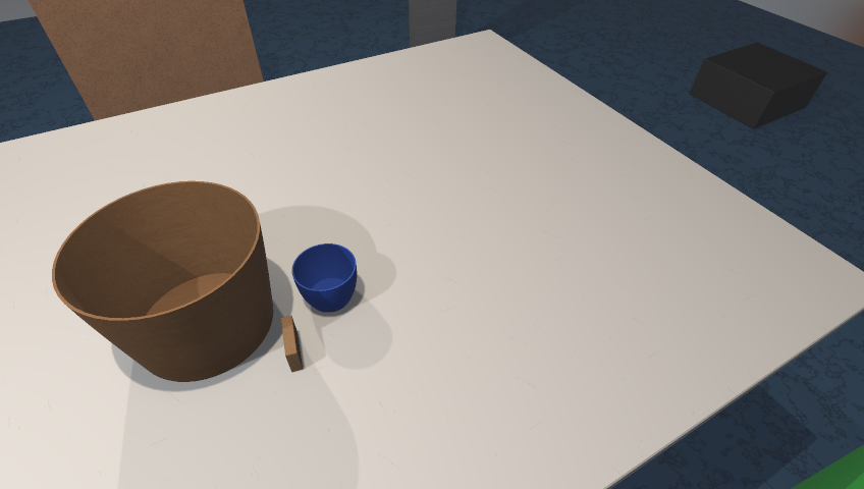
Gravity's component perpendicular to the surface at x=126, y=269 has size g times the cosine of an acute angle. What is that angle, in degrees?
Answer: 83°
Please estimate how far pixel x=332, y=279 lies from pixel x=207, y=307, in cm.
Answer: 24.8 cm
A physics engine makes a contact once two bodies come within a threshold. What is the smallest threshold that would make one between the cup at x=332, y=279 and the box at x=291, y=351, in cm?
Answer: 3.4 cm
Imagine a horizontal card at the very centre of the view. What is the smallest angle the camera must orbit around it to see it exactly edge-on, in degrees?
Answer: 46°
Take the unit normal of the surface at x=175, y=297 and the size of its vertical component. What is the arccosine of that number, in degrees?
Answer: 0°
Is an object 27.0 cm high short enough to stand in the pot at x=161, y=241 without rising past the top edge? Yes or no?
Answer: no
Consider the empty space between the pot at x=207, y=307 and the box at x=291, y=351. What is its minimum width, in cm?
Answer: 2.3 cm
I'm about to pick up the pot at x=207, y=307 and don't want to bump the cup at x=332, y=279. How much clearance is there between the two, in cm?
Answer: 3.2 cm
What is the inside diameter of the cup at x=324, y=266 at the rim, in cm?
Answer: 9.0 cm
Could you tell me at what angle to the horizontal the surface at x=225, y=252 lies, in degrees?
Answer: 82°
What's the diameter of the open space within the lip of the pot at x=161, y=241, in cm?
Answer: 23.3 cm
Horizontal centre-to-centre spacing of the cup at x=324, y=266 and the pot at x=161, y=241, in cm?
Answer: 18.7 cm
